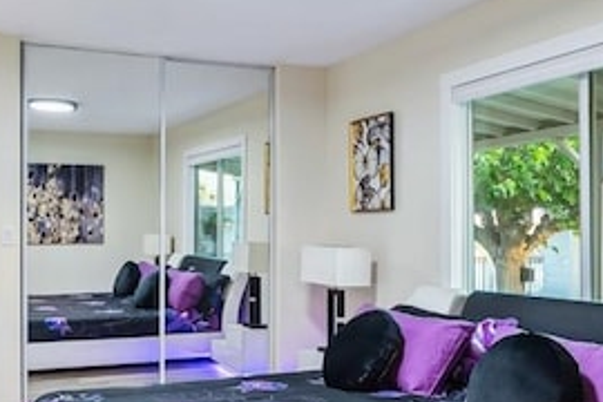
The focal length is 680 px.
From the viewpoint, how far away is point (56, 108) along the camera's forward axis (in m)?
4.53

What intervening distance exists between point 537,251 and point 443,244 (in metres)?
0.55

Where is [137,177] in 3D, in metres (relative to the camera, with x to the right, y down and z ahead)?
(-1.20, -0.17, 4.78)

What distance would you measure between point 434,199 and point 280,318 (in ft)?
5.18

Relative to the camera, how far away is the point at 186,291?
16.1 feet

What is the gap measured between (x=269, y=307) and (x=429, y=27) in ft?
7.46

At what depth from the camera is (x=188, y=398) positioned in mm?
2838

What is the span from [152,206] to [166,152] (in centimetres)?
40

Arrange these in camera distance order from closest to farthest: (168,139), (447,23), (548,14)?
(548,14)
(447,23)
(168,139)

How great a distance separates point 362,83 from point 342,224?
1013 millimetres

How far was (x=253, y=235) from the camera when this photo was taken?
5.10 meters

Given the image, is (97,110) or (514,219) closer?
(514,219)

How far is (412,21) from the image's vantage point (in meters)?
4.16

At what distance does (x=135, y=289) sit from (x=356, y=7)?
2462mm

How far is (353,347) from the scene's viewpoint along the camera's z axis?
322cm

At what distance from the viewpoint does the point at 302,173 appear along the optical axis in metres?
5.19

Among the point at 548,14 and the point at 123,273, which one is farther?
the point at 123,273

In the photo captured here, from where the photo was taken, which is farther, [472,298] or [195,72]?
[195,72]

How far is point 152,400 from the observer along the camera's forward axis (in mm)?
2757

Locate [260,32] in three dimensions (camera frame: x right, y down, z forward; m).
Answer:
(-0.28, -1.06, 4.29)

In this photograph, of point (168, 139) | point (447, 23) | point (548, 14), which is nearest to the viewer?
point (548, 14)

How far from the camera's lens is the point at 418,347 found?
10.4 ft

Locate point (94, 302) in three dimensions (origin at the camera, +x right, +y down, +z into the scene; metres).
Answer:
(-1.47, 0.72, 4.64)
